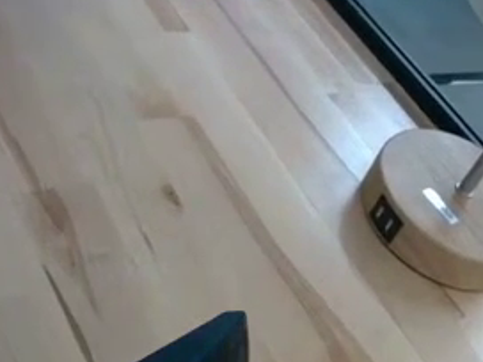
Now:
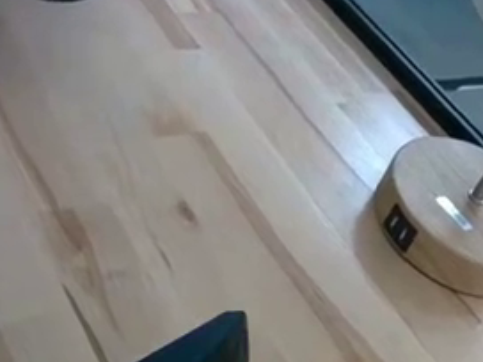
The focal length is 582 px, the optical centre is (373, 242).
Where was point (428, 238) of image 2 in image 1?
[414, 230]
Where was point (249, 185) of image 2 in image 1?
[236, 171]
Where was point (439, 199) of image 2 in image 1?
[426, 192]
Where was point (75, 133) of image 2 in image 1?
[60, 113]
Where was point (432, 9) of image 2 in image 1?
[426, 3]
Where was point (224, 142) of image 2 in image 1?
[212, 127]
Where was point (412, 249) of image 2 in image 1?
[397, 240]
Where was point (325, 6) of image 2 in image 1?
out of view
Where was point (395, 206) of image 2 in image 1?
[381, 197]
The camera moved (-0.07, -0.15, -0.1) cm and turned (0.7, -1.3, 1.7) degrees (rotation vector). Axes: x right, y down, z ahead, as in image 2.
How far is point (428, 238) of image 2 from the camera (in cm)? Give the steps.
Match in image 1: (414, 230)
Lens distortion: small
Corrected for the turn = (414, 230) rotated by (-0.7, 1.3, -1.7) degrees = (427, 236)
Parallax in y = 236 - 238 = -2 px, too small to triangulate
Depth ≈ 39.7 cm
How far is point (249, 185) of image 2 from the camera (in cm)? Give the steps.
Match in image 1: (236, 171)
Lens distortion: small
Corrected for the turn = (236, 171) rotated by (-0.7, 1.3, -1.7) degrees = (248, 182)
Parallax in y = 182 - 185 = -3 px, too small to triangulate
Depth ≈ 40.2 cm
